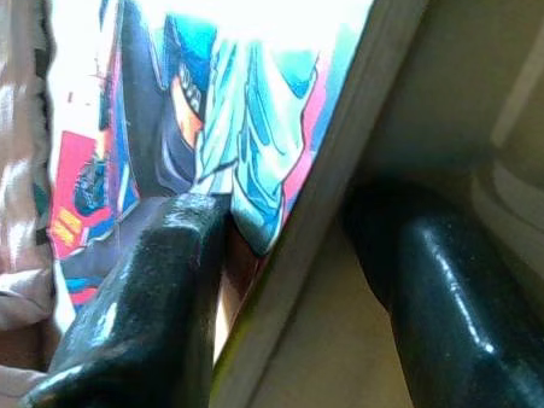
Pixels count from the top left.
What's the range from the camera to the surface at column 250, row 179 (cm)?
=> About 9.6 centimeters
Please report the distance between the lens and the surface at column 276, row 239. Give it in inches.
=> About 3.3 inches
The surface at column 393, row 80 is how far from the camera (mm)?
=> About 78 millimeters
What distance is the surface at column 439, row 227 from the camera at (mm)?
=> About 71 millimeters
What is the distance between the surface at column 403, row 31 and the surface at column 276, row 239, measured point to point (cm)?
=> About 3.9 centimeters
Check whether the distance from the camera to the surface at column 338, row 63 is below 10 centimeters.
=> Yes
